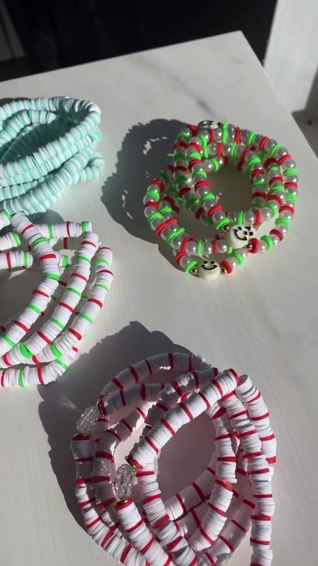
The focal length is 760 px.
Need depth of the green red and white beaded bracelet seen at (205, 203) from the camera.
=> Seen from the camera, the green red and white beaded bracelet seen at (205, 203) lies at a depth of 28.1cm.
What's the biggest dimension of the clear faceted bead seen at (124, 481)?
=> The physical length of the clear faceted bead seen at (124, 481) comes to roughly 1.1cm.
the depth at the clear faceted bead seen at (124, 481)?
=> The z-distance from the camera to the clear faceted bead seen at (124, 481) is 23.1cm.
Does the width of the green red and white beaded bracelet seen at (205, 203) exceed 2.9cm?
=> yes
